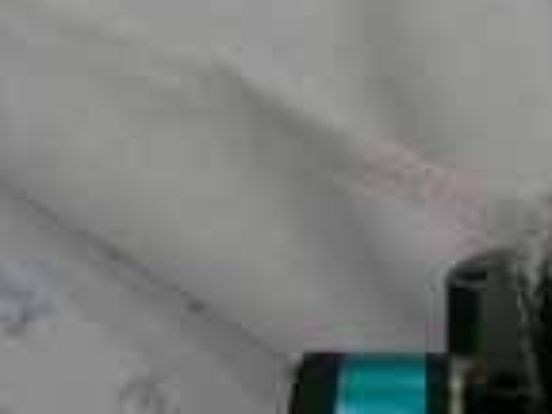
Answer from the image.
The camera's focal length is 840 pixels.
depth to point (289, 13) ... 22.0 cm
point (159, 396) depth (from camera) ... 16.0 cm
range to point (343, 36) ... 20.8 cm
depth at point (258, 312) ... 14.9 cm
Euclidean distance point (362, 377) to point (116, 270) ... 11.1 cm
